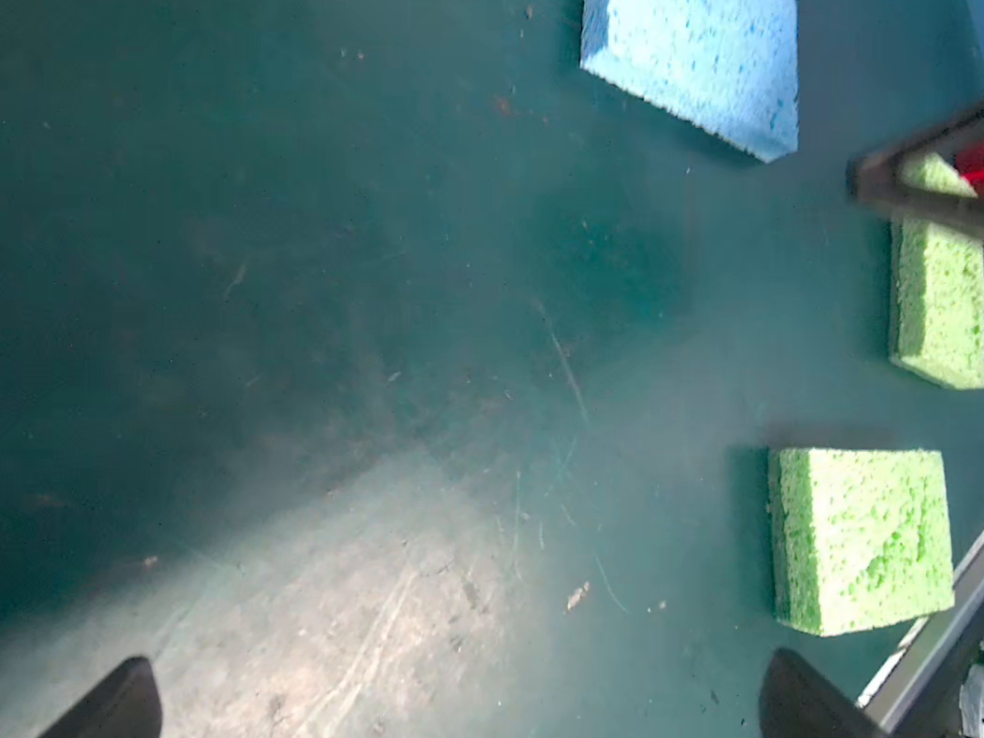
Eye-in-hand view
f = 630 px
In this photo, the way the light blue sponge located at (686,11) must go, left or right, to reach the green sponge located at (860,525) is right.
best vertical move in the frame to get away from the light blue sponge located at (686,11): down
Vertical direction in the photo, the light blue sponge located at (686,11) to the green sponge located at (860,525): down.
